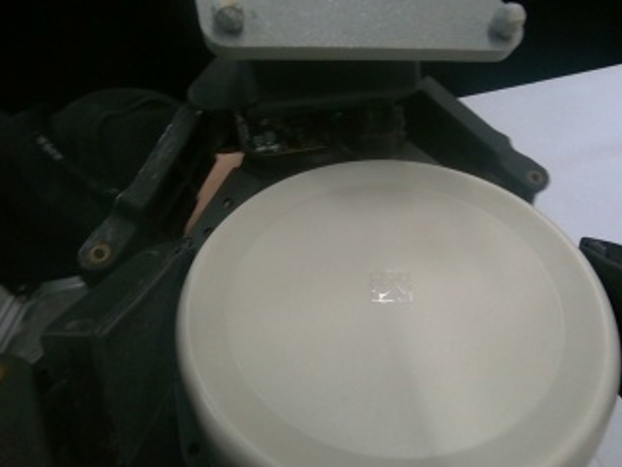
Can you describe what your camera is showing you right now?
A large, round, off-white object that looks like a lid fills much of the view, with a small shiny square mark near its middle. Dark gripper parts surround it, and a pale grey plate with two fasteners is at the top. Behind them are dark fabric-like material on the left and a plain pale surface on the right.
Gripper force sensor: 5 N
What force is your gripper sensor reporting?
It reads 5 N.
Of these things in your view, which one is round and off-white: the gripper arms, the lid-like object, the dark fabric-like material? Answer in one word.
Lid
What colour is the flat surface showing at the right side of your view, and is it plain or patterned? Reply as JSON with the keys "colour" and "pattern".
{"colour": "white", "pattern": "plain"}
Identify the one closer to the camera: pixel (255, 283) or pixel (424, 119).
pixel (255, 283)
